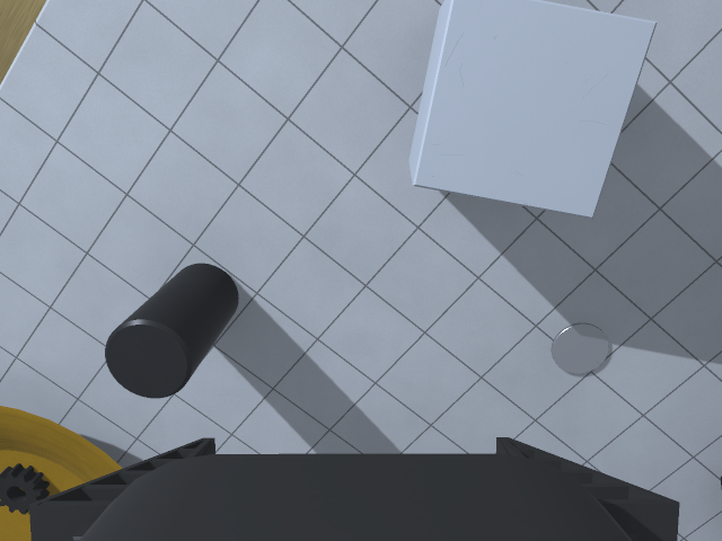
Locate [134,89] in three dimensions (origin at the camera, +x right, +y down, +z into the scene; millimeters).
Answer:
(-93, -74, 227)

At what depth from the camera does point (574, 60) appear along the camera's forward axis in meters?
0.160

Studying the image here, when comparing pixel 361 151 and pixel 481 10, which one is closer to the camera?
pixel 481 10

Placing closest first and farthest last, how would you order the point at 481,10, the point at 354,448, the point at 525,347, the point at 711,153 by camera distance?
the point at 481,10 → the point at 711,153 → the point at 525,347 → the point at 354,448

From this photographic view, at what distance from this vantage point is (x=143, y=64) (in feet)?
0.734

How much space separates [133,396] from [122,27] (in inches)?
6.71

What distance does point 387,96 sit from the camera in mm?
222

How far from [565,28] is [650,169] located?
0.095m

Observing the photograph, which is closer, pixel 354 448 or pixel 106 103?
pixel 106 103

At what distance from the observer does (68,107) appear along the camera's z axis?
0.231 metres

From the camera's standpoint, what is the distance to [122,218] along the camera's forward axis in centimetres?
24.6

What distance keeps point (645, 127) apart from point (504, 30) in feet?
0.314

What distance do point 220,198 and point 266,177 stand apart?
23mm

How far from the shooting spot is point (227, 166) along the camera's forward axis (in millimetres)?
235

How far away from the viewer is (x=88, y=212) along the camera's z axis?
0.246 meters

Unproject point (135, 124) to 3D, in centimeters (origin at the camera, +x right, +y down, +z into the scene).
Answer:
(-9.4, -6.1, 23.2)

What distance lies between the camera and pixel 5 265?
0.257m
